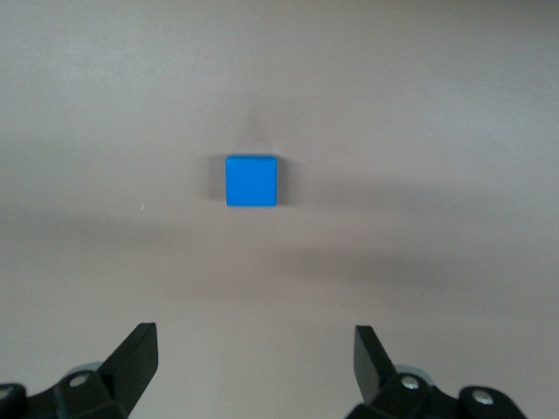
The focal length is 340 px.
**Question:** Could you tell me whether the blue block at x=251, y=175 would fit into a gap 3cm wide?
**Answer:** no

